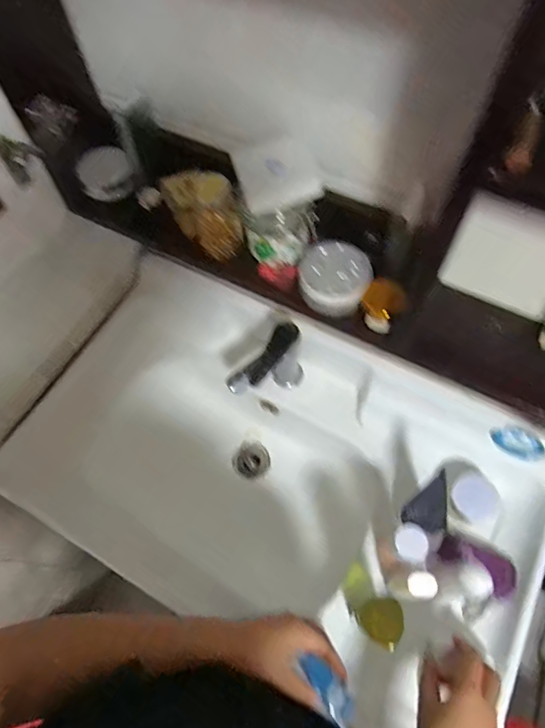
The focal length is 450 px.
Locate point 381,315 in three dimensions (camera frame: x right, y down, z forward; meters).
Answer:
(0.115, -0.051, 0.470)

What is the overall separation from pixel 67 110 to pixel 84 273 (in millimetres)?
249

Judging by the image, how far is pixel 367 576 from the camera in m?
0.64

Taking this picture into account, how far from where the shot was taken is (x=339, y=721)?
0.43m

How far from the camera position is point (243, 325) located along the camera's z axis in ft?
2.74

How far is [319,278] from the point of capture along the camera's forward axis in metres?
0.47

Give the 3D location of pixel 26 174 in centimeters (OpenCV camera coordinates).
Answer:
(-28.3, -21.8, 51.6)

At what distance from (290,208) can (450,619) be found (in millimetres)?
567

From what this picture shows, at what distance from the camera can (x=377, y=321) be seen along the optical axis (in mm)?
470

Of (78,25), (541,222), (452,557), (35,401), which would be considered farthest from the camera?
(35,401)

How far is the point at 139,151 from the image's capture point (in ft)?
1.69

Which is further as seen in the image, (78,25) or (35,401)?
(35,401)

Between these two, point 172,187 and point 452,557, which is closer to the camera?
point 172,187

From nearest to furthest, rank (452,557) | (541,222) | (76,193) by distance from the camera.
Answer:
1. (541,222)
2. (76,193)
3. (452,557)

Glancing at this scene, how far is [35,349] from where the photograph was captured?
702mm

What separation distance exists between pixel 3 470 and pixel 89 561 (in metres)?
0.49

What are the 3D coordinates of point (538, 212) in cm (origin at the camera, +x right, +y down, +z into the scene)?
(24.3, -13.8, 41.1)

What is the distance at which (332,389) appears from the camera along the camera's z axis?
2.643ft

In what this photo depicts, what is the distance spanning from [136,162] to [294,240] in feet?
0.70

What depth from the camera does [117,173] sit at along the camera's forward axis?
546 mm

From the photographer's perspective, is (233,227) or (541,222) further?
(233,227)

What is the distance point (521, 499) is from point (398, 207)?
491 millimetres

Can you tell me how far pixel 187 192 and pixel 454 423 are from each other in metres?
0.52
